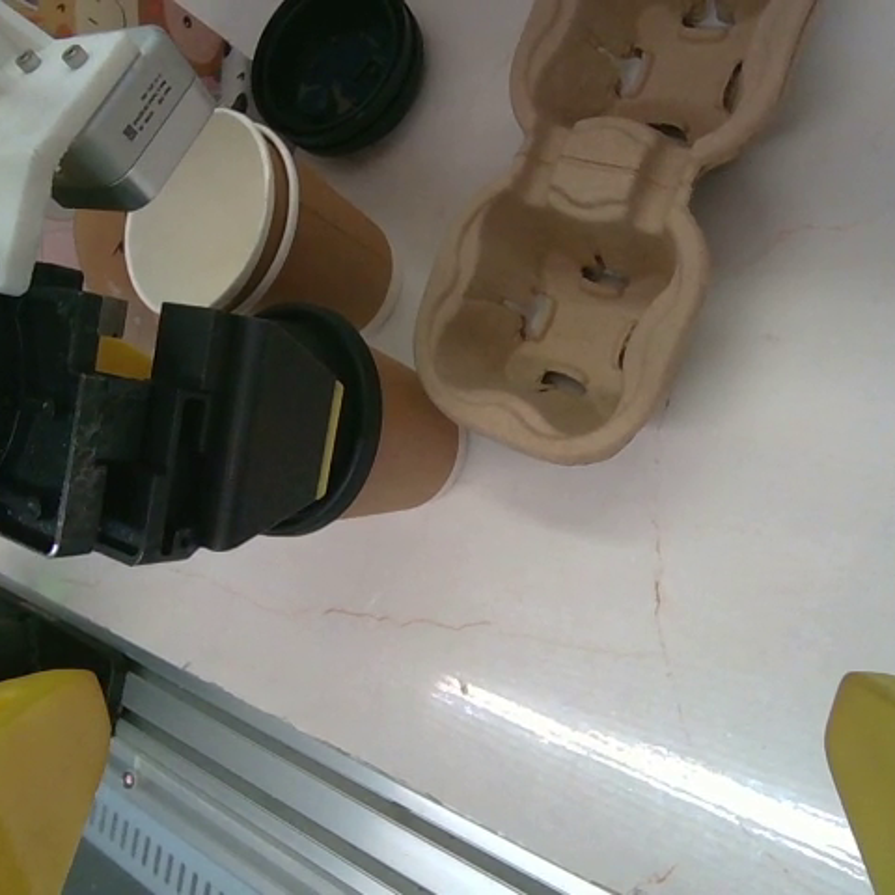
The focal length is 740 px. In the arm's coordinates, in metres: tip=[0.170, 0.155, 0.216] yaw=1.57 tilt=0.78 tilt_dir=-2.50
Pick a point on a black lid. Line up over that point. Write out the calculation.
Black lid: pixel (338, 64)
Going straight down, the gripper lands at: (751, 605)
Gap right in the image: about -0.185 m
Gap up in the image: about 0.270 m
Image right, in the arm's axes = (cos(yaw), sin(yaw)) = (cos(1.57), sin(1.57)) = (0.001, 1.000)
Image up, in the arm's axes = (-sin(yaw), cos(yaw)) = (-1.000, 0.001)
Move = gap right * image right + gap up * image up = -0.185 * (0.001, 1.000) + 0.270 * (-1.000, 0.001) = (-0.270, -0.185) m
Goal = tip + move = (0.170, 0.155) + (-0.270, -0.185) = (-0.100, -0.030) m
Length of the move = sqrt((-0.270)^2 + (-0.185)^2) = 0.327 m
Lined up to begin with (within 0.02 m)? 0.327 >= 0.02, so no
